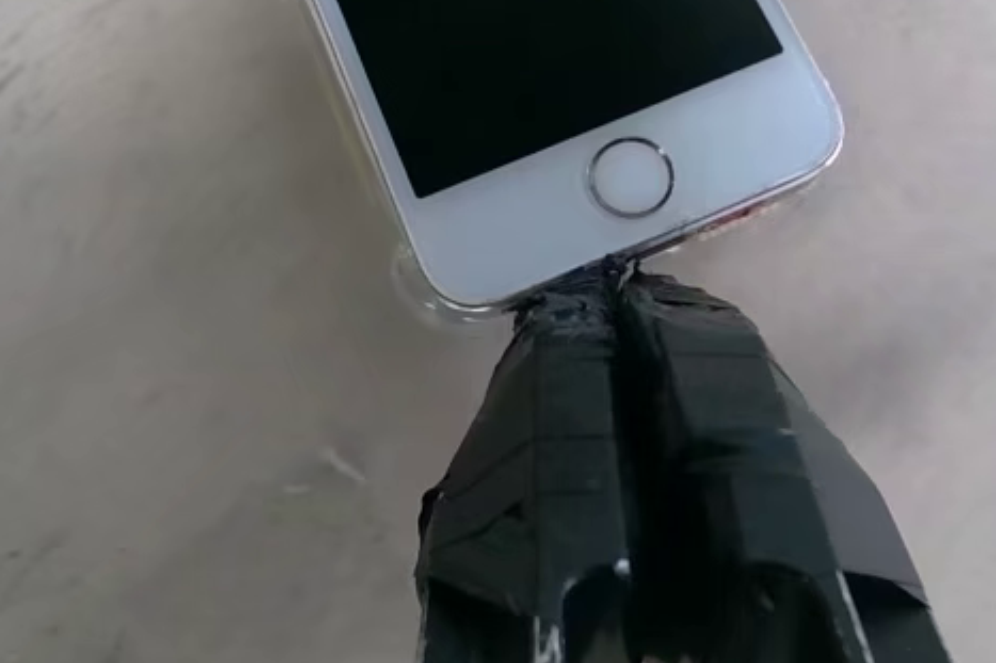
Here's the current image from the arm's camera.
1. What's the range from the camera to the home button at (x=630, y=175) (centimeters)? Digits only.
10.3
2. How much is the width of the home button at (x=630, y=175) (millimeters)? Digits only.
10
